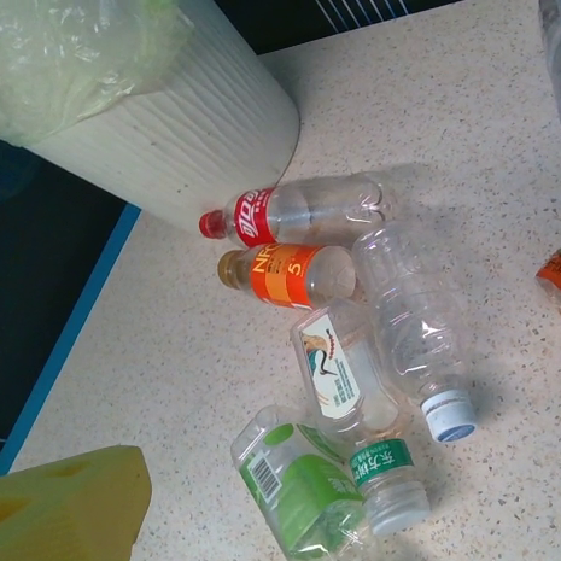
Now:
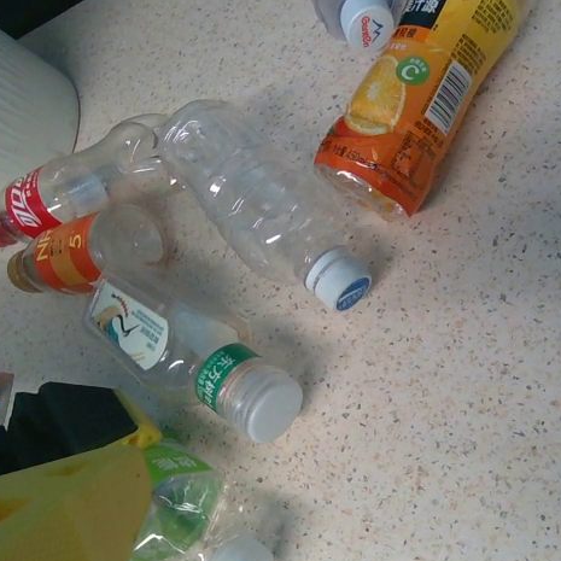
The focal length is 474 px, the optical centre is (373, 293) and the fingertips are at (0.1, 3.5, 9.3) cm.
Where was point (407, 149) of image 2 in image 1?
out of view
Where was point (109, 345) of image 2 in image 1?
[306, 371]
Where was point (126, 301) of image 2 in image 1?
[335, 345]
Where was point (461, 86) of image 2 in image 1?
out of view
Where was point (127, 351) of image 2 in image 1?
[316, 387]
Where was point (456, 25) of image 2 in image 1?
out of view
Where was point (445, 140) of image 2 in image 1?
out of view
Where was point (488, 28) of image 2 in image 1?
out of view
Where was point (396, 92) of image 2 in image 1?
out of view
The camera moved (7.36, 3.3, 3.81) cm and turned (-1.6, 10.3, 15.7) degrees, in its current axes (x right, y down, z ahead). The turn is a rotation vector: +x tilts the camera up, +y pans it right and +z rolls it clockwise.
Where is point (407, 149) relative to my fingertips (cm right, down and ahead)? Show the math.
Same point in image 1: out of view, so can't triangulate
Depth ≈ 23.8 cm
Right of the camera = (x − centre x) × depth / focal length = (407 − 373) × 23.8 / 474 = 1.7 cm
Down from the camera = (y − centre y) × depth / focal length = (149 − 293) × 23.8 / 474 = -7.2 cm
From the fingertips = (right, down, depth) − fingertips = (1.7, -7.2, 23.8) − (0.1, 3.5, 9.3) = (1.6, -10.7, 14.5) cm
Is that point where the fingertips would close? no
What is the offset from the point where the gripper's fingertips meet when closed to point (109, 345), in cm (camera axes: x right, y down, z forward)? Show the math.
Same point in image 1: (306, 371)
Lens distortion: small
Corrected for the turn = (306, 371) rotated by (1.6, -10.3, -15.7) degrees = (241, 388)
Parallax in x = 241 − 109 = 132 px
Pixels from centre = 241 − 373 = -132 px
Depth = (focal length × move right − pixels from centre × move ahead) / parallax = (474 × 7.36 − (-132) × 3.81) / 132 = (3488.64 − (-502.92)) / 132 = 3991.56 / 132 = 30.2 cm
Right of the camera ≈ -17.0 cm
Down from the camera ≈ 3.4 cm
From the fingertips = (right, down, depth) − fingertips = (-17.0, 3.4, 30.2) − (0.1, 3.5, 9.3) = (-17.1, -0.1, 20.9) cm
Is that point where the fingertips would close? no
